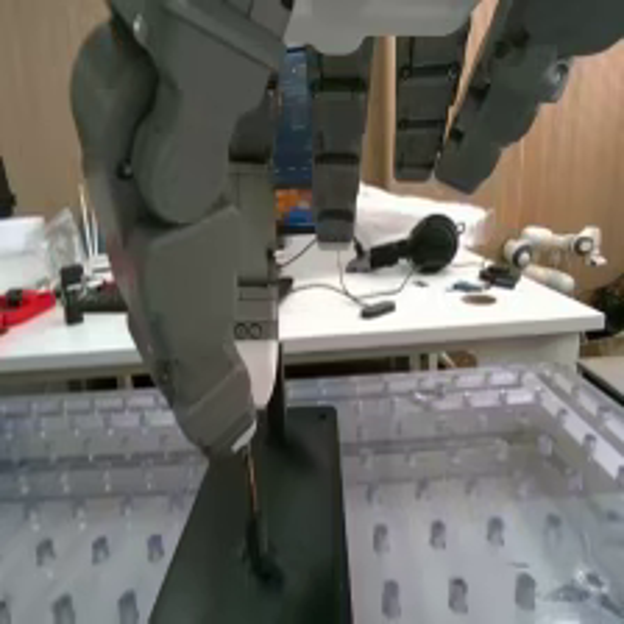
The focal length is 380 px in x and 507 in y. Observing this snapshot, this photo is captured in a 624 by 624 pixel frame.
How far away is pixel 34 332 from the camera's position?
0.67 m

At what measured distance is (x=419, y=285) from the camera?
77.5 centimetres

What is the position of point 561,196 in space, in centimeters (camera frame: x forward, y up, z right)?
(239.4, 54.4, 155.1)

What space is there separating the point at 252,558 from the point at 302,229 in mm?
776

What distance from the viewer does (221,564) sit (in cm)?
14.4

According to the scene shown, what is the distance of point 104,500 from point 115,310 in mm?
638

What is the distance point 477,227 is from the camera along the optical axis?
38.77 inches

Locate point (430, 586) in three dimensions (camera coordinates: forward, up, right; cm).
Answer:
(14.2, -7.8, 4.3)

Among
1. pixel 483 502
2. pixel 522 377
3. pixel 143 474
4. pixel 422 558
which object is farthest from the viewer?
pixel 522 377

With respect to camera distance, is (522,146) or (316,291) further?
(522,146)

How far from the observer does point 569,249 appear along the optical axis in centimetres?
222.6

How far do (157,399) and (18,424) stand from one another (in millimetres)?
93

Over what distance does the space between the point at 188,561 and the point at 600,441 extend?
214mm

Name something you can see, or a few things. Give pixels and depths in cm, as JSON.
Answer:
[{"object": "black plate", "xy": [313, 558], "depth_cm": 14.4}]

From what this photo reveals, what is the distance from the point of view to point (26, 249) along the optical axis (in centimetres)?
110.3

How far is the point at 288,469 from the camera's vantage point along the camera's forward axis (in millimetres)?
190

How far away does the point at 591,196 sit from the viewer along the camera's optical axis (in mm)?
2414

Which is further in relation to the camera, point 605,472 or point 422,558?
point 605,472
